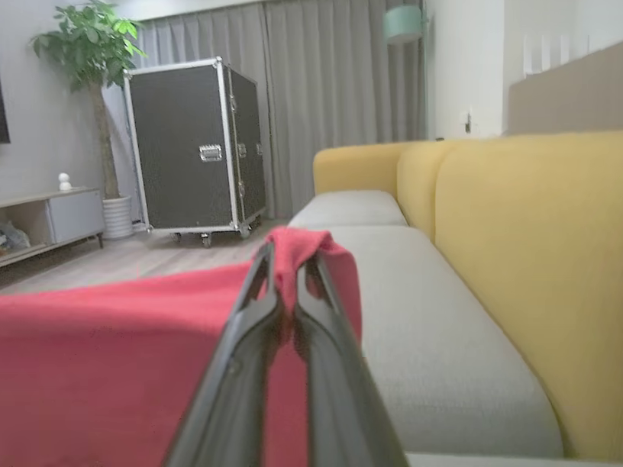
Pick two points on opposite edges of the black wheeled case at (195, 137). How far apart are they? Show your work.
Physical size ≈ 124.4 cm
Opposite edges: (188, 63), (207, 242)
Size in pixels = √((207 − 188)² + (242 − 63)²) = 180 px
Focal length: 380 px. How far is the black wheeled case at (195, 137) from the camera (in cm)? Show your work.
Depth = focal length × physical size ÷ size in pixels = 380 × 124.4 ÷ 180 = 262.6 cm
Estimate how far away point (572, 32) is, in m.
1.387
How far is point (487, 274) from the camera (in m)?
0.843
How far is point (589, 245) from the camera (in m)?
0.478
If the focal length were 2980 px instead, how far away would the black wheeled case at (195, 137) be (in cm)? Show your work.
Depth = focal length × physical size ÷ size in pixels = 2980 × 124.4 ÷ 180 = 2059.5 cm
